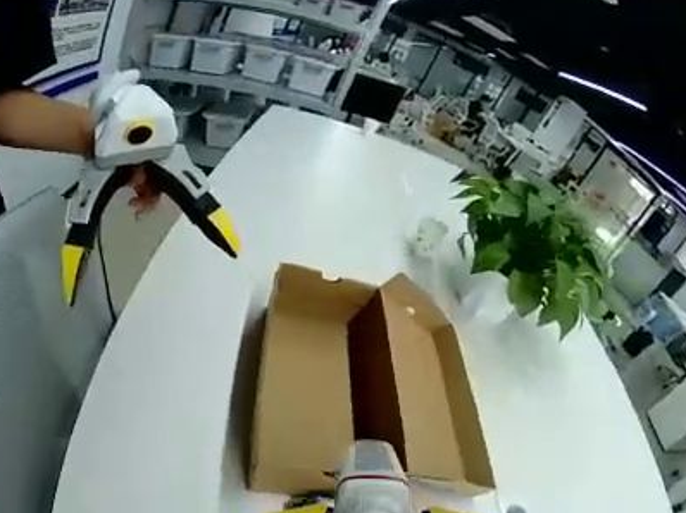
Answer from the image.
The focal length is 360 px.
[request] The spot at (492, 117) is further than the spot at (278, 157) by how much? (Unit: feet) Answer in a sentence.
[reply] The range offset of the spot at (492, 117) beyond the spot at (278, 157) is 15.6 ft.
[request] In this picture, how far from the camera is the spot at (464, 140)? (Unit: feet) Answer in a sentence.
[reply] In this image, the depth of the spot at (464, 140) is roughly 18.9 ft.
[request] how far away is the spot at (562, 412) from the spot at (492, 117)
(Unit: feet) Answer in a sentence.
[reply] The estimated distance from the spot at (562, 412) to the spot at (492, 117) is 20.8 ft.
[request] Depth-wise, the spot at (562, 412) or the spot at (457, 88): which comes first? Answer in a sentence.
[reply] Of the spot at (562, 412) and the spot at (457, 88), the lower depth value goes to the spot at (562, 412).
[request] What's the distance to the spot at (209, 74) from the camera position? (Unit: feet) Answer in a sentence.
[reply] Looking through the camera, the spot at (209, 74) is about 6.6 ft away.
[request] Length of the straight line joining the spot at (457, 88) and the spot at (464, 140)? (Unit: feet) Answer in a sentence.
[reply] Measured in 3D, the distance from the spot at (457, 88) to the spot at (464, 140) is 4.2 ft.
[request] depth of the spot at (68, 326)
(Unit: feet) Answer in a sentence.
[reply] The camera sees the spot at (68, 326) at a depth of 1.1 ft.
